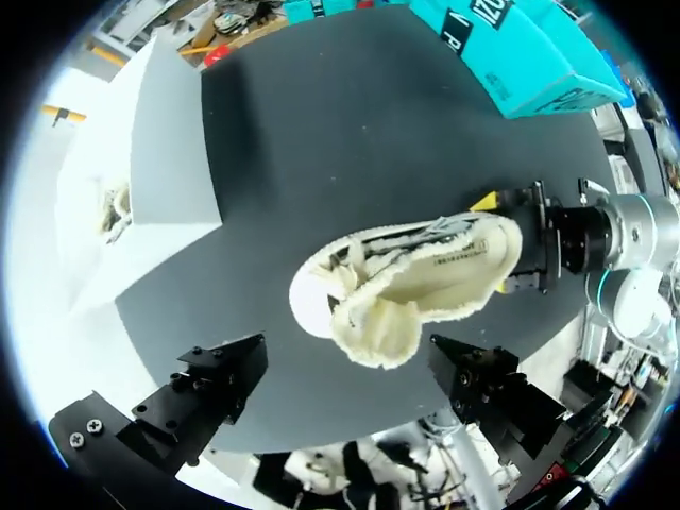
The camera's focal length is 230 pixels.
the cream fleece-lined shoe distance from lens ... 6.7 in
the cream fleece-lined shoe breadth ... 4.2 in
